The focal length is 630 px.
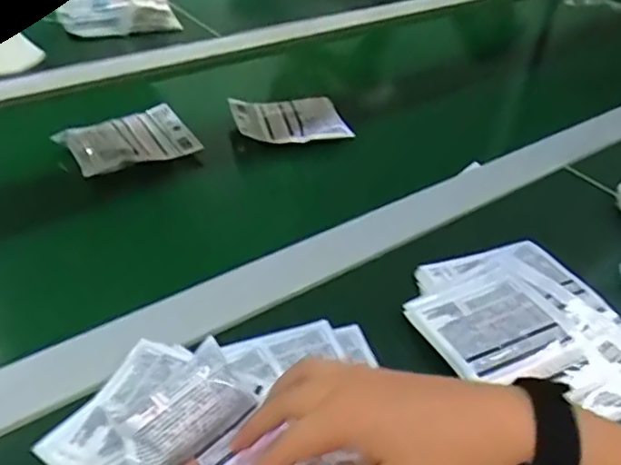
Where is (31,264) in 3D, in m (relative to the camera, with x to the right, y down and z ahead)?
(-0.544, 0.063, 1.218)

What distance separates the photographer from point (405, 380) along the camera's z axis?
1.051ft

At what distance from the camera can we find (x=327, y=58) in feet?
4.25

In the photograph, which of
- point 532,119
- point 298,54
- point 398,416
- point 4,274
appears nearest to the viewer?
point 398,416

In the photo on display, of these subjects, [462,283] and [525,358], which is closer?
[525,358]

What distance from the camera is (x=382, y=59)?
1284mm

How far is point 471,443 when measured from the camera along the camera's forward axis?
0.29m

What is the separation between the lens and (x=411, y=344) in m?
0.48

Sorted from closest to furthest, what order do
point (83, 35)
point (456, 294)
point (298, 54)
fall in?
1. point (456, 294)
2. point (83, 35)
3. point (298, 54)

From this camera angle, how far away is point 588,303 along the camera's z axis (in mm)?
516

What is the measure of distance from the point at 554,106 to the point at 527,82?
9.6cm

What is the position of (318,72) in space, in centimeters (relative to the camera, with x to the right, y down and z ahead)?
(1.7, -34.5, 134.4)

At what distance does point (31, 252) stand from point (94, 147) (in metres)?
0.65

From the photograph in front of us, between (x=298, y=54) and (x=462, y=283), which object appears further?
(x=298, y=54)

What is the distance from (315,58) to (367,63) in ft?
0.37

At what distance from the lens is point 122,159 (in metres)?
0.65

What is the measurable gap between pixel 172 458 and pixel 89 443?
6.4 centimetres

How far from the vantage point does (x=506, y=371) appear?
44.6 centimetres

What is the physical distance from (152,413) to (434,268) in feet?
0.92

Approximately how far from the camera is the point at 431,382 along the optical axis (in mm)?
315

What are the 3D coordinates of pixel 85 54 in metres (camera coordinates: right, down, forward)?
(-0.330, -0.260, 0.917)

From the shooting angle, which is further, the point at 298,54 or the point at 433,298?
the point at 298,54

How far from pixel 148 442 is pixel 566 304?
33.7 centimetres
